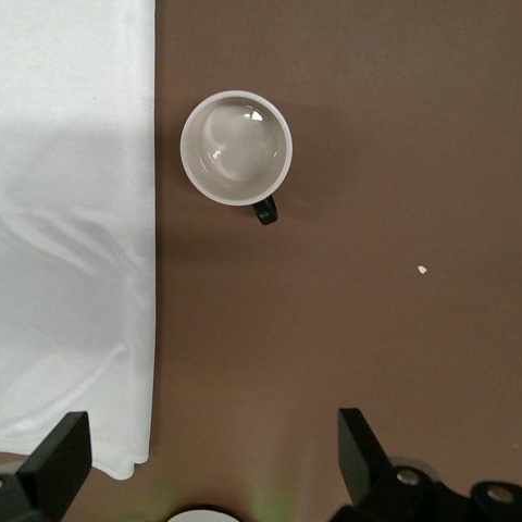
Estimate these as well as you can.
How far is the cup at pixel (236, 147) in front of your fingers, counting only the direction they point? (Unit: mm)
Approximately 288 millimeters
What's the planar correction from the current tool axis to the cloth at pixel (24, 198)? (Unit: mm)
231 millimeters to the left, then 96 millimeters up
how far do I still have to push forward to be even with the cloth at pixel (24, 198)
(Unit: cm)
Approximately 32.1 centimeters
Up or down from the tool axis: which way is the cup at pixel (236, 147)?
Up
